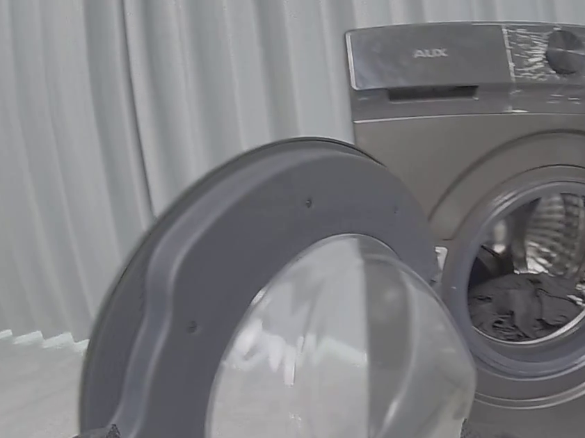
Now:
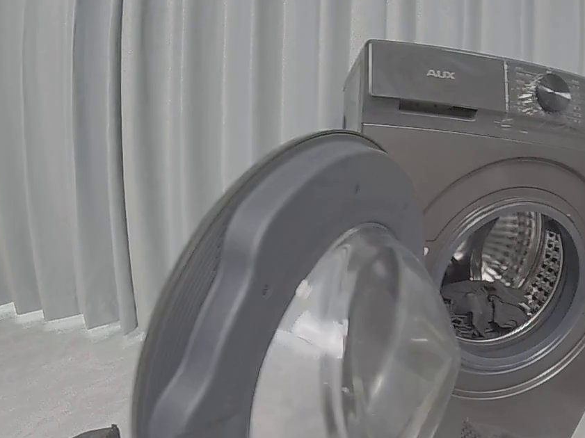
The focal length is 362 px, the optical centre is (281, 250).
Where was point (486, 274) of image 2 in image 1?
[535, 264]
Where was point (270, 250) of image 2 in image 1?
[192, 284]
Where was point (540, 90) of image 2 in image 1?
[550, 52]
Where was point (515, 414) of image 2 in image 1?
[570, 421]
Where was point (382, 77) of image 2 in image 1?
[365, 68]
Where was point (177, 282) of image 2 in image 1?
[102, 323]
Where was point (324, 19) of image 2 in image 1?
[326, 17]
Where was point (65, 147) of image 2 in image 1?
[98, 181]
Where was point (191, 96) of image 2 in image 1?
[208, 117]
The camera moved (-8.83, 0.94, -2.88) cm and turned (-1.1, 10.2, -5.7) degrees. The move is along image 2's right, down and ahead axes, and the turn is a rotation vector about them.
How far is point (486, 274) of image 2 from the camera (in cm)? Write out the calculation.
Same point in image 1: (535, 264)
Lens distortion: too large to triangulate
Depth ≈ 81.1 cm
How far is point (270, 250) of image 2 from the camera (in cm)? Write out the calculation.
Same point in image 1: (192, 284)
Lens distortion: small
With the camera's turn undone = (192, 284) rotated by (1.1, -10.2, 5.7) degrees = (117, 266)
Disparity in x = 117 - 270 = -153 px
Pixels from centre = 117 - 281 = -164 px
Depth = (focal length × move right - pixels from centre × move ahead) / disparity = (362 × (-8.83) - (-164) × (-2.88)) / (-153) = (-3196.46 - 472.32) / (-153) = -3668.78 / (-153) = 24.0 cm
